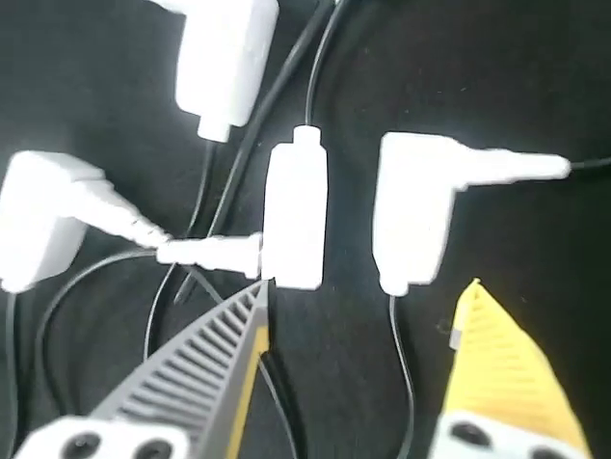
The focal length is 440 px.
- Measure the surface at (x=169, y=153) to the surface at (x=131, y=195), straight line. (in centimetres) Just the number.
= 2.3
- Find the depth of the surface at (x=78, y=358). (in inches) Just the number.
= 7.3
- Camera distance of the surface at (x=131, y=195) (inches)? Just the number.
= 6.9
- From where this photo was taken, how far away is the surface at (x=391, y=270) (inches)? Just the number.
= 5.8
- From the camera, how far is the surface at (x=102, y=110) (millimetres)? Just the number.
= 172
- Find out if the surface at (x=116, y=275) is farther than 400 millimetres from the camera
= no
